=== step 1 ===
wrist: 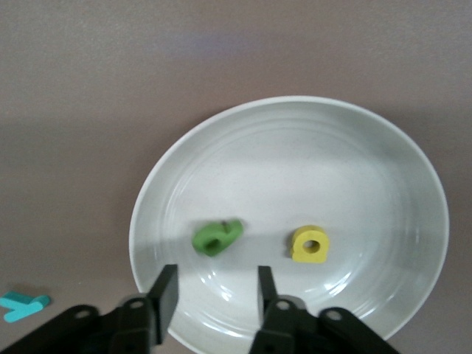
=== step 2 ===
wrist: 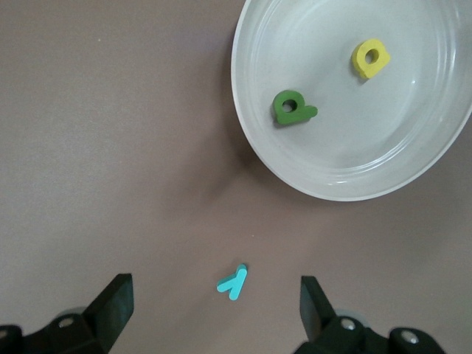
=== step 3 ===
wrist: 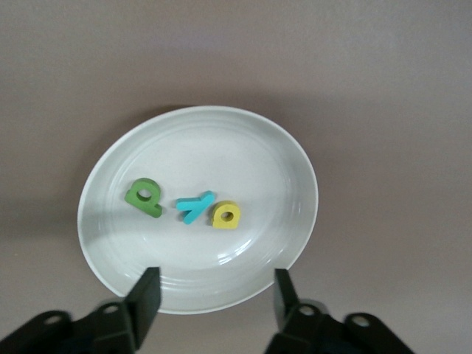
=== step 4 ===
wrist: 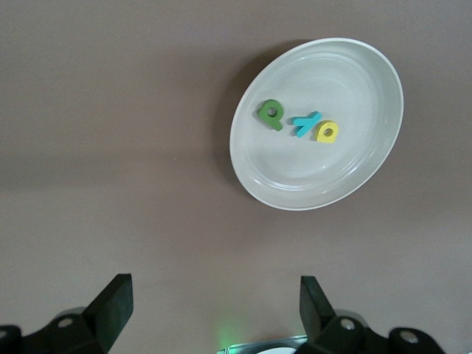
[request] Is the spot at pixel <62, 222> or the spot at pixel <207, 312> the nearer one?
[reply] spot at pixel <62, 222>
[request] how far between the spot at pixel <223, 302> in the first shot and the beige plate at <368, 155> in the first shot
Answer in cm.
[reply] 14.6
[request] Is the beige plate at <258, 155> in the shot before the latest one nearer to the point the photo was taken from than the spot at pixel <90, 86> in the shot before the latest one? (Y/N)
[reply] N
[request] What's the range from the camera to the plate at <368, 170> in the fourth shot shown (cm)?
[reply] 35.3
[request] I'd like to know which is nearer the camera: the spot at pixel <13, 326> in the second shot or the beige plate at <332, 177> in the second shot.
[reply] spot at pixel <13, 326> in the second shot
